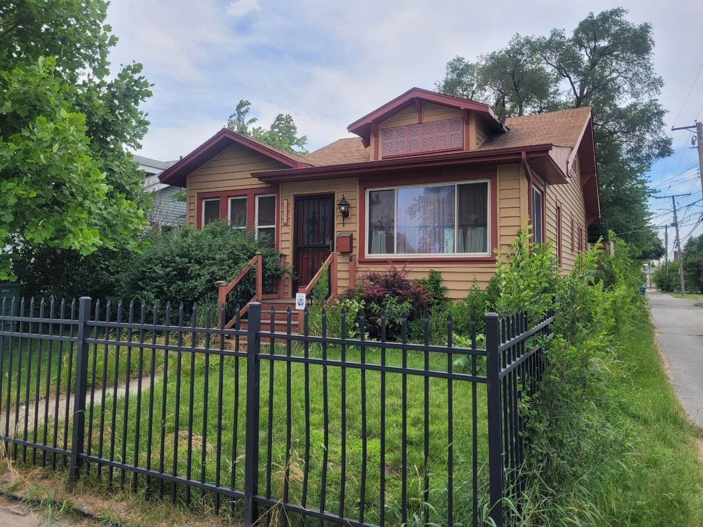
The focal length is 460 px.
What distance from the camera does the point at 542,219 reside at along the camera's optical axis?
10.4 m

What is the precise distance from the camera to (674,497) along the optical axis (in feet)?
9.07

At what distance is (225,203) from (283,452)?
921 cm

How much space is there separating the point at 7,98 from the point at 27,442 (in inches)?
203

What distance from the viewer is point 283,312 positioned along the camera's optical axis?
29.2 ft

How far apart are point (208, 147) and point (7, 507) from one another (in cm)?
978

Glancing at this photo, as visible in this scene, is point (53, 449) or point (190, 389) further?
point (53, 449)

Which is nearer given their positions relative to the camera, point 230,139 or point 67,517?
point 67,517

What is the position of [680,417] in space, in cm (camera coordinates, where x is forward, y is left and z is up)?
(443, -317, -148)

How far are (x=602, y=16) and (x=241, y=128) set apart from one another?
22202 mm

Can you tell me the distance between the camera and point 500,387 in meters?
2.14

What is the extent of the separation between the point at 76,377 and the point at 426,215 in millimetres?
7315

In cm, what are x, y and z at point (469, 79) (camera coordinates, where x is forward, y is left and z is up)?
(3138, -806, 1252)

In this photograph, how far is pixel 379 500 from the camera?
9.30 feet

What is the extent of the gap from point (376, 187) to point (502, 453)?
26.5 feet

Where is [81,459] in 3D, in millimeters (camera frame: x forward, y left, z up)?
(3293, 1933, -1399)

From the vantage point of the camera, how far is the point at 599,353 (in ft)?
8.86

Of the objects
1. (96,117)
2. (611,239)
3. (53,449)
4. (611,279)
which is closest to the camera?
(53,449)

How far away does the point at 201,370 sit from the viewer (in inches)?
240

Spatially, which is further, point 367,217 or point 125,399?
point 367,217

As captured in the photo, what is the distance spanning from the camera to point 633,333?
32.7ft

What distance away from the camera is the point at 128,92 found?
8.86 meters

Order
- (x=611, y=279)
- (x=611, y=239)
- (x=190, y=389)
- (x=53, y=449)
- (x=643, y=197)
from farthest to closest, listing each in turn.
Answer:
(x=643, y=197)
(x=611, y=239)
(x=611, y=279)
(x=53, y=449)
(x=190, y=389)
